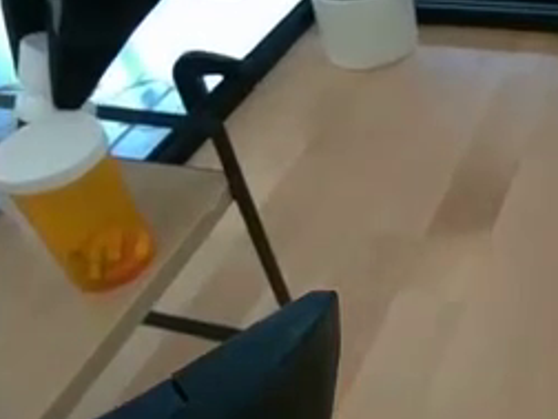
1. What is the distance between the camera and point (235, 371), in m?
0.080 meters
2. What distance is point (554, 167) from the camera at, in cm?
54.1 centimeters
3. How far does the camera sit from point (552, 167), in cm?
54.2 centimeters
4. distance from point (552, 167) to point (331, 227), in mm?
182 millimeters
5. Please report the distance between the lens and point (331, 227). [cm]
55.8 centimeters
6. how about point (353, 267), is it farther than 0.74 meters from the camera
no
